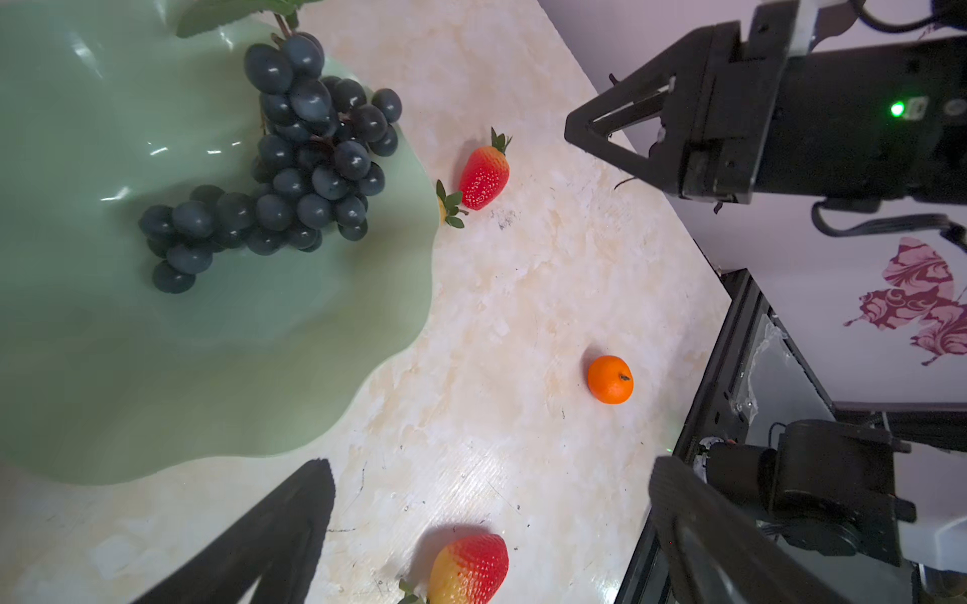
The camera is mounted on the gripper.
Q1. If you guide a person sharing the camera's view toward the mint-green fruit bowl at pixel [146, 380] by clock directions, with 12 straight ahead, is it closer to 9 o'clock or 3 o'clock?
A1. 9 o'clock

Q2. If the image were cropped to keep only x < width / 2, would the part of the mint-green fruit bowl at pixel [146, 380] be cut out?
A2. No

Q3. Which sideways direction, right or left, would not bring the gripper nearer to the orange-coloured fruit at pixel [609, 374] as the camera sees it?
A3. Left

